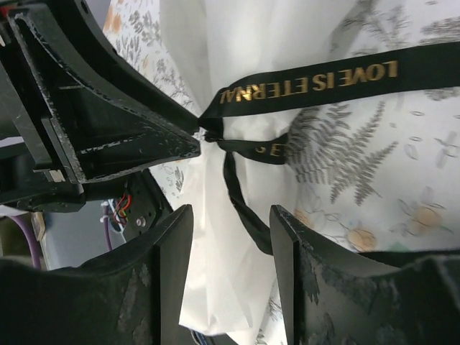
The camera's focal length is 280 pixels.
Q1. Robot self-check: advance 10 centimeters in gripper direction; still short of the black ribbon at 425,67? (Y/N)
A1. N

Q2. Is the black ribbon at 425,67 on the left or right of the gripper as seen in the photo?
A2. right

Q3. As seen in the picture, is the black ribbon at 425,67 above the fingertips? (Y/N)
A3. Y

